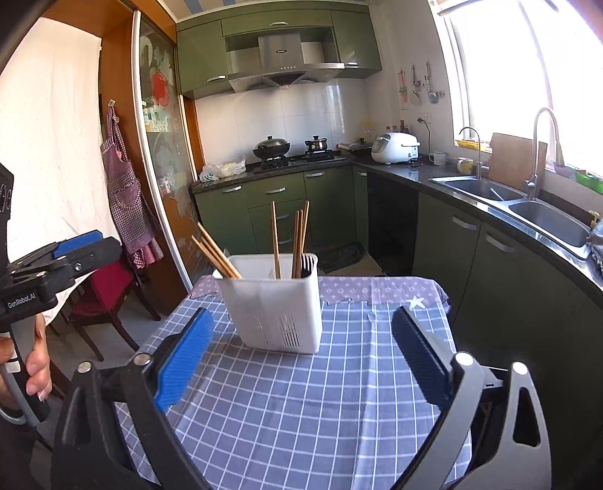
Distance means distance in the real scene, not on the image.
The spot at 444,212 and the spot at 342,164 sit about 109 cm from each other.
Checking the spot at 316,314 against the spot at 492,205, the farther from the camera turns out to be the spot at 492,205.
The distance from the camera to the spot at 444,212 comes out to 79 cm.
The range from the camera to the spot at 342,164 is 172 cm.
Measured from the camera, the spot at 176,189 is 138 cm away.
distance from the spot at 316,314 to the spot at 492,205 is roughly 74 cm
